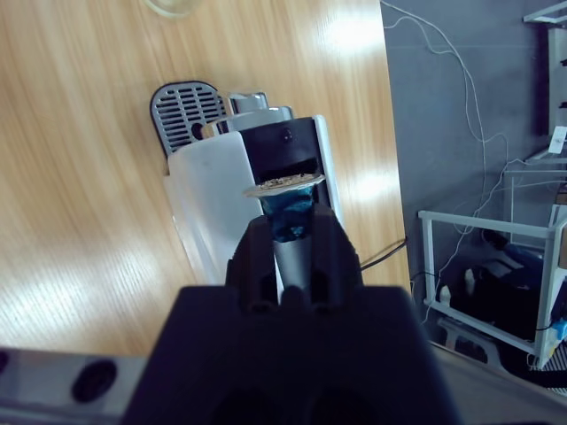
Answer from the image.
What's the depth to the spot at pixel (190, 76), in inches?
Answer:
12.4
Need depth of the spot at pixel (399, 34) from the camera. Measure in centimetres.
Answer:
148.2
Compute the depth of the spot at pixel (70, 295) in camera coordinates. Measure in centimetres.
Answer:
28.4
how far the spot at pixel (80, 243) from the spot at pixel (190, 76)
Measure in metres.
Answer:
0.228
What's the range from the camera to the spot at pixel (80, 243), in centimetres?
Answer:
28.3
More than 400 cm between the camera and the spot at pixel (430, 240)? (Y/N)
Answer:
N
